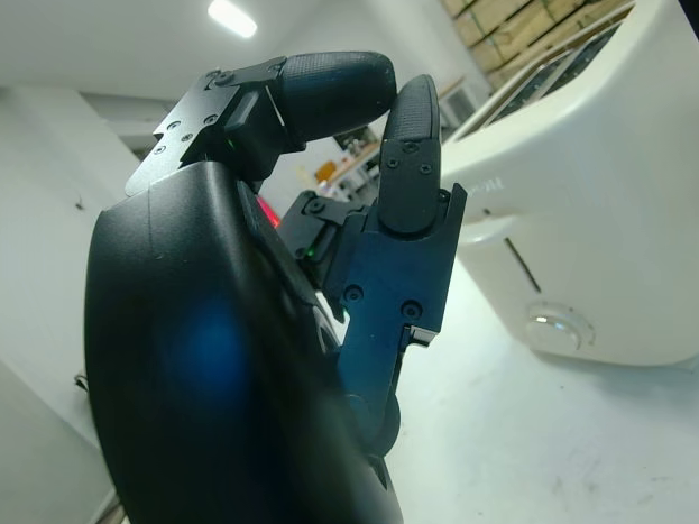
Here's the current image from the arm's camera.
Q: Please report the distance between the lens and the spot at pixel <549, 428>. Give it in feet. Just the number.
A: 0.7
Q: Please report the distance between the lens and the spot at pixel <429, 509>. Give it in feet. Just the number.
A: 0.7
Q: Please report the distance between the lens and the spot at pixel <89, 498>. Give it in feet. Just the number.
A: 5.2
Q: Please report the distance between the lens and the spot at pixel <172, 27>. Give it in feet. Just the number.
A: 8.1
